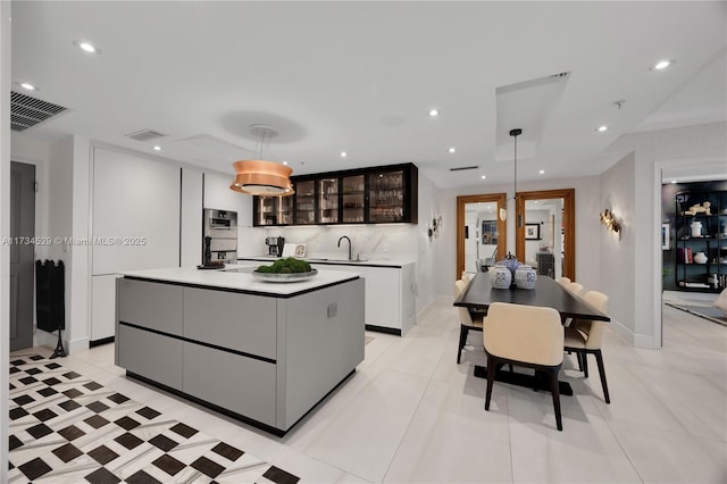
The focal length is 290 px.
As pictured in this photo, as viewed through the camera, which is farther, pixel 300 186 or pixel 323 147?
pixel 300 186

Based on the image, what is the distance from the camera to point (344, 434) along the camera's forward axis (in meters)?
1.89

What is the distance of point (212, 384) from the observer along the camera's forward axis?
2092mm

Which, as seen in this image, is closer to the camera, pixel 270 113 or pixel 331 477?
pixel 331 477

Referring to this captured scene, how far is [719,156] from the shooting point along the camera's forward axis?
3.11 metres

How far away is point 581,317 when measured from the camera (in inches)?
79.5

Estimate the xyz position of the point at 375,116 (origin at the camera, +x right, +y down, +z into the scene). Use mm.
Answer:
(113, -1185, 2727)

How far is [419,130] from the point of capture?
3051 millimetres

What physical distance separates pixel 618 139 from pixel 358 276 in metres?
3.61

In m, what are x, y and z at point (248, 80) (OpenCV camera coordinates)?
(-0.85, -1.19, 2.12)

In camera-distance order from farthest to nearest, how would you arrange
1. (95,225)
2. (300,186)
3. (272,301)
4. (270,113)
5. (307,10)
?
(300,186), (95,225), (270,113), (272,301), (307,10)

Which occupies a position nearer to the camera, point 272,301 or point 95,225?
point 272,301

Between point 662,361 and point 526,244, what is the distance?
3081 mm

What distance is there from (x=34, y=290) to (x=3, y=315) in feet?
10.4

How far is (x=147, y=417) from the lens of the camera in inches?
81.0

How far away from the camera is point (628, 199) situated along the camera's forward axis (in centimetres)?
370

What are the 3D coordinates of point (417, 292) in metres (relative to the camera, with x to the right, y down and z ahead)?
(0.86, 0.81, 4.62)

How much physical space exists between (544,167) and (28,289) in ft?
23.6

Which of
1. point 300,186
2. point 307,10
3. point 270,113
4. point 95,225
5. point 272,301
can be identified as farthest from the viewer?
point 300,186

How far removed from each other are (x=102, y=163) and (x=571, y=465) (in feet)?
17.1

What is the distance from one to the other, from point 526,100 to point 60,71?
12.4 feet

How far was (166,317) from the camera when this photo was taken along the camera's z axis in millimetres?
2326

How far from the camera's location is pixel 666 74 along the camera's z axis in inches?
79.4
